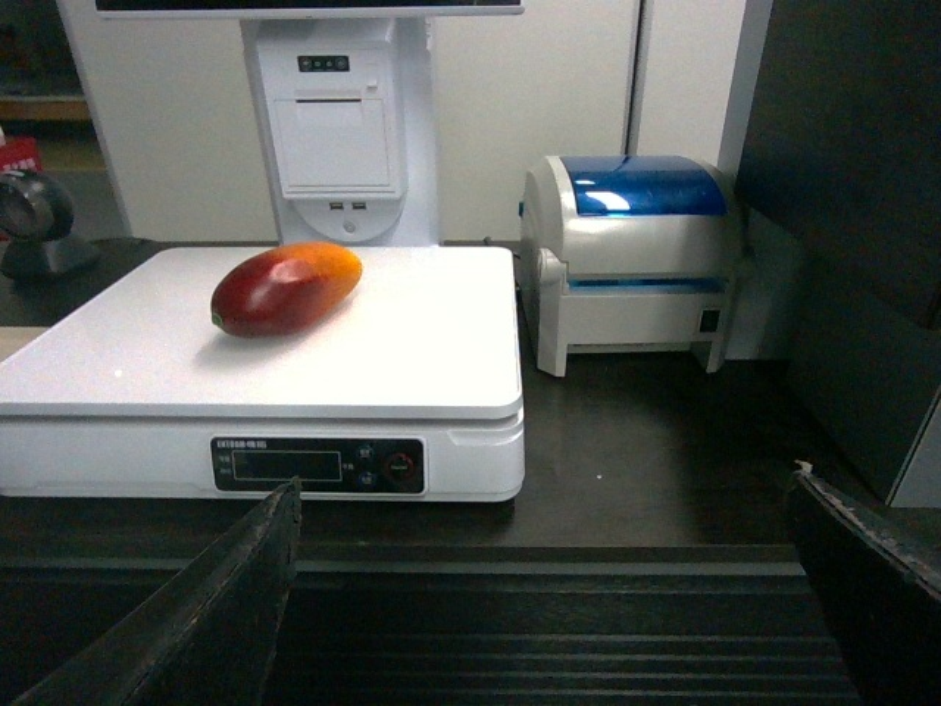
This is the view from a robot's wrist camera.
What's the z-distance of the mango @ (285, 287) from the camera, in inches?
15.7 in.
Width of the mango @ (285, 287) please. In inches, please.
2.5 in.
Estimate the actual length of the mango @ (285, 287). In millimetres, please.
108 mm.
